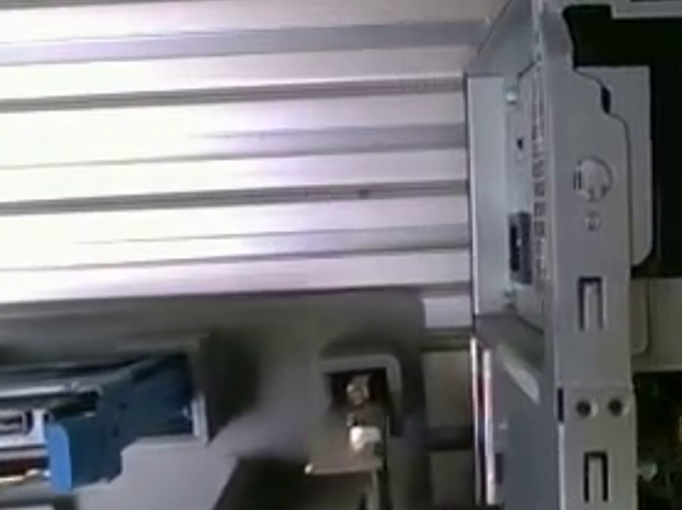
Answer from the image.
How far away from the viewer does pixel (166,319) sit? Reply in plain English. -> The range from the camera to pixel (166,319) is 383 mm.
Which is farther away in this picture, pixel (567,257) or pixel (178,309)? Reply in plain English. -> In terms of distance to the camera, between pixel (567,257) and pixel (178,309) the larger belongs to pixel (178,309).
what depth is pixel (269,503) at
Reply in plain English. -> Measured from the camera, pixel (269,503) is 376 mm away.
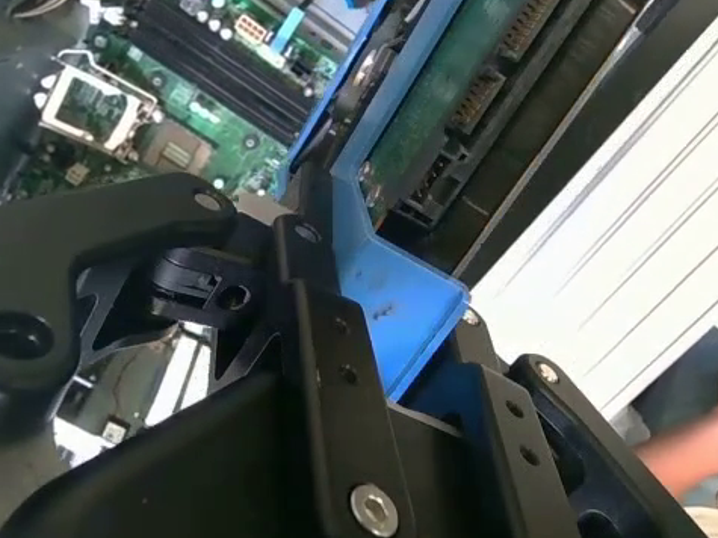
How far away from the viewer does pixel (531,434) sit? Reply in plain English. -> The range from the camera to pixel (531,434) is 93 mm.
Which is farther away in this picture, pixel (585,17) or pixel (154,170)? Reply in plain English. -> In terms of distance to the camera, between pixel (585,17) and pixel (154,170) the larger belongs to pixel (154,170).
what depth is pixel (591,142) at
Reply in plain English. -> Measured from the camera, pixel (591,142) is 269 mm away.
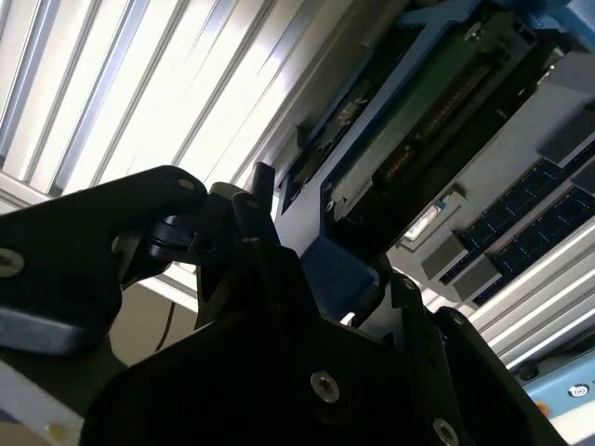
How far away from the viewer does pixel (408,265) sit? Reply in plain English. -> The range from the camera to pixel (408,265) is 281 mm.
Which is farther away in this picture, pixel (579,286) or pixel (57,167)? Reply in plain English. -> In terms of distance to the camera, between pixel (579,286) and pixel (57,167) the larger belongs to pixel (579,286).
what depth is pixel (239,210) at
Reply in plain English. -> Measured from the camera, pixel (239,210) is 112 mm away.
